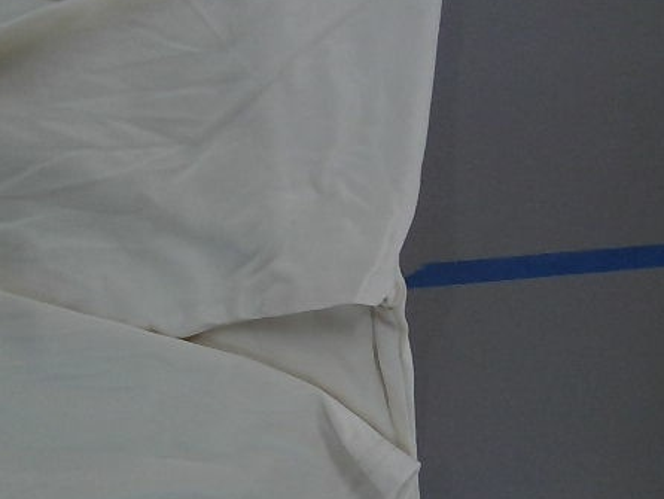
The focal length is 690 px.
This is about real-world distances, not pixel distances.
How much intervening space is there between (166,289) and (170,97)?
7.6 cm

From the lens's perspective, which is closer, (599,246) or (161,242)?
(161,242)

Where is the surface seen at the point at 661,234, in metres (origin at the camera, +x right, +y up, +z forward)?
(0.143, 0.006, 0.303)

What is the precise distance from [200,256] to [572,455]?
18.2 cm

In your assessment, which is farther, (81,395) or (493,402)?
(493,402)

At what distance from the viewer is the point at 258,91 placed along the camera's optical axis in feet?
0.917

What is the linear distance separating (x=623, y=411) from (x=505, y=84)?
5.95 inches

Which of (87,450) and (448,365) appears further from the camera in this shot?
(448,365)

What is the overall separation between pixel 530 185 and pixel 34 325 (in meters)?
0.210

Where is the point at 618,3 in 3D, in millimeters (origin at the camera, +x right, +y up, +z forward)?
(120, 103, 298)

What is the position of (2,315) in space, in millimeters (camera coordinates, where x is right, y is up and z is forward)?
(-129, -26, 268)

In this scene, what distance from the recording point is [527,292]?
29.6cm

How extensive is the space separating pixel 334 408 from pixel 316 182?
93 mm

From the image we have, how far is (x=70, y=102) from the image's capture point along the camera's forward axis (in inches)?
10.65

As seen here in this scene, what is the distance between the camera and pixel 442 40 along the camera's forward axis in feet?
0.947

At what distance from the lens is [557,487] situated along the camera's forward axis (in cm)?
30.0

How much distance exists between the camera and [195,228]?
277mm

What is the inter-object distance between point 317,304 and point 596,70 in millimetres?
153

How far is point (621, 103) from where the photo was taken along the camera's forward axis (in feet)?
0.982

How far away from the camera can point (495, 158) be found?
29.3 centimetres

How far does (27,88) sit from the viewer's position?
0.268 m
